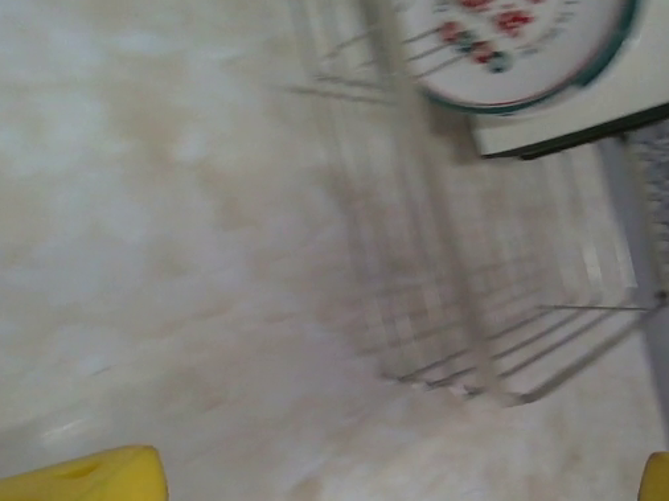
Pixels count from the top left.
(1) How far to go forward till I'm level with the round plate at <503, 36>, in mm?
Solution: 350mm
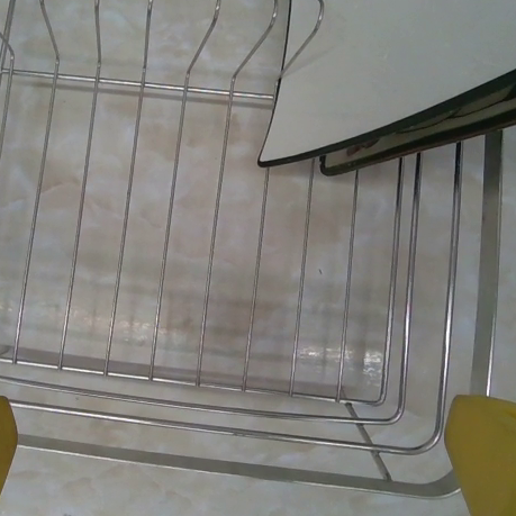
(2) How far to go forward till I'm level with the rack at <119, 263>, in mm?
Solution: 210mm
